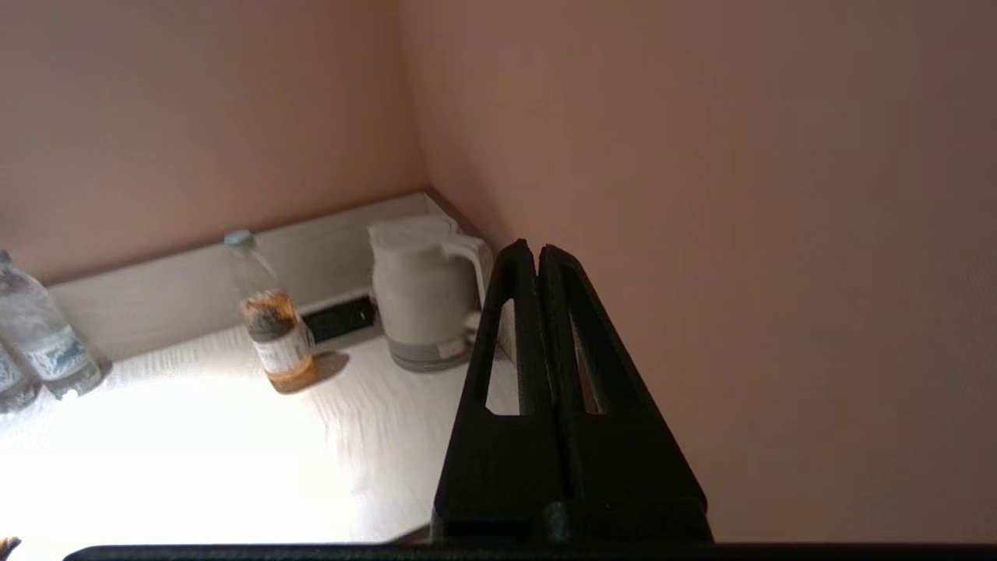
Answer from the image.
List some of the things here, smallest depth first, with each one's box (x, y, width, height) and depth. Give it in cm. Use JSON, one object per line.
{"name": "white electric kettle", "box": [368, 215, 124, 157], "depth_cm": 63.5}
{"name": "plastic bottle", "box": [225, 231, 92, 162], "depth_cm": 65.4}
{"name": "plastic bottle", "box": [0, 250, 101, 149], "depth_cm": 68.4}

